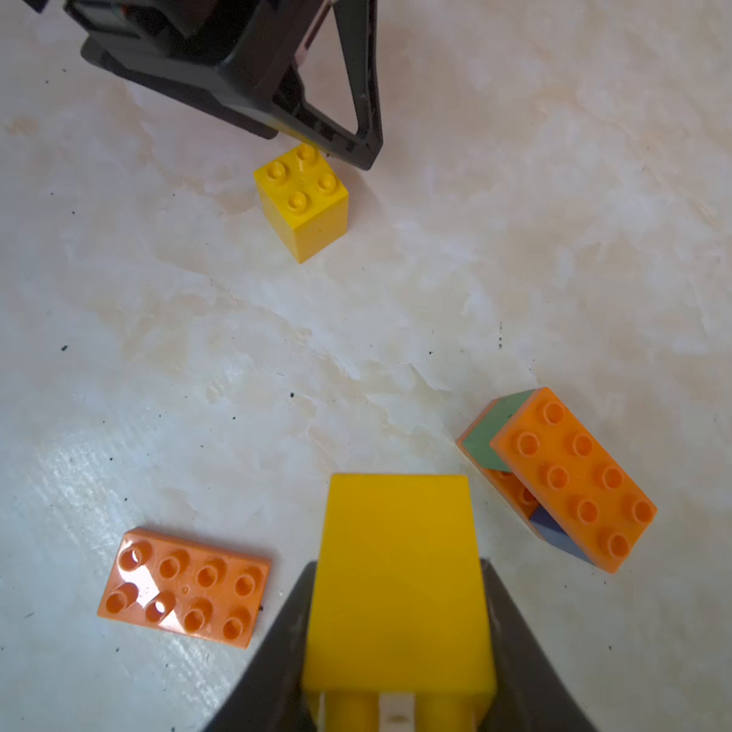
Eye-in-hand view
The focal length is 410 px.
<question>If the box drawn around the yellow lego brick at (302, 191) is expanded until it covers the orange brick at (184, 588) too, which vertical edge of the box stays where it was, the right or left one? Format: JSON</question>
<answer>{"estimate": "right"}</answer>
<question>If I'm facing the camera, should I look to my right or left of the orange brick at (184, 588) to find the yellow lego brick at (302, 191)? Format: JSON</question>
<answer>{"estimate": "left"}</answer>
